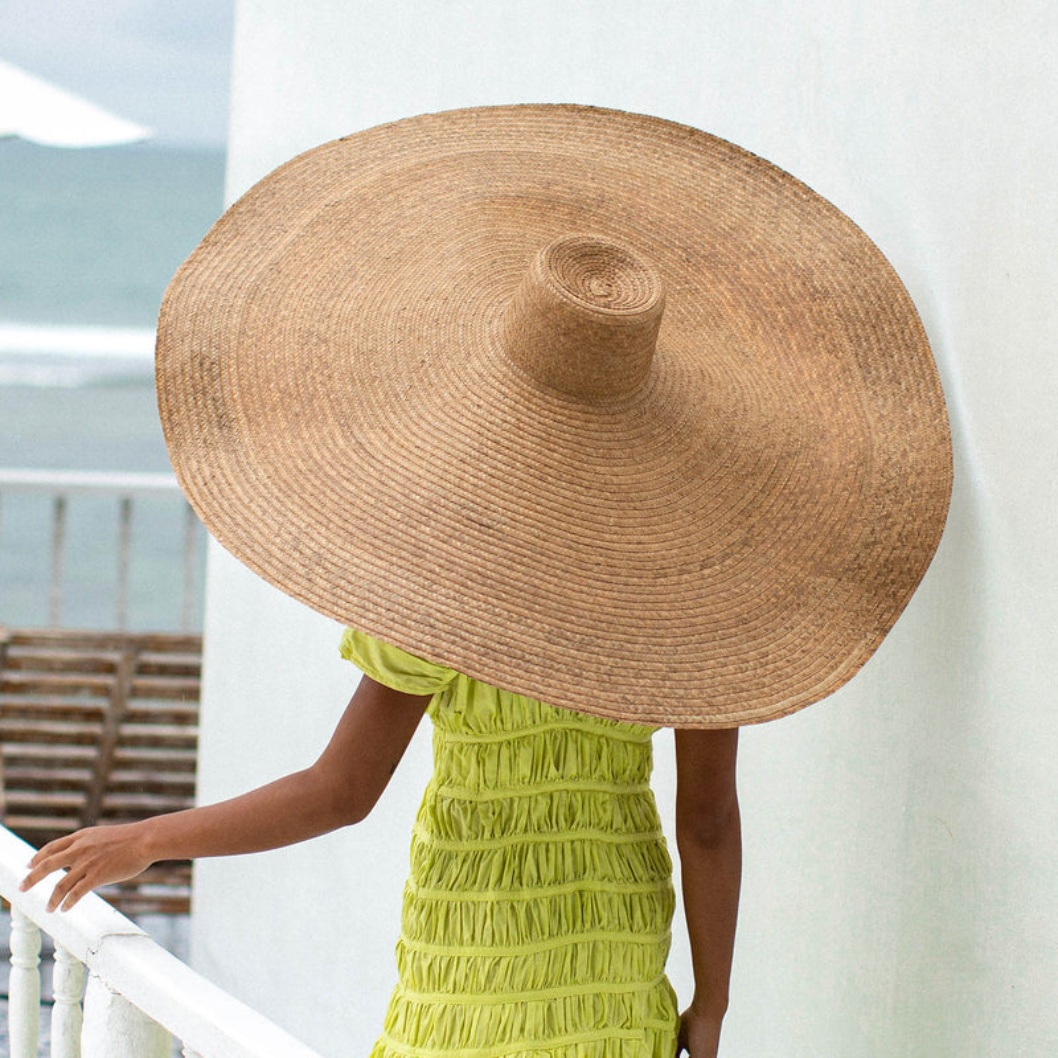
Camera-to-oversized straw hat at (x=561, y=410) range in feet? 8.6
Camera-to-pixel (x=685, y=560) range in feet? 8.5
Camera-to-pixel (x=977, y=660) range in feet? 9.4
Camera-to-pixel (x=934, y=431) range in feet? 9.3
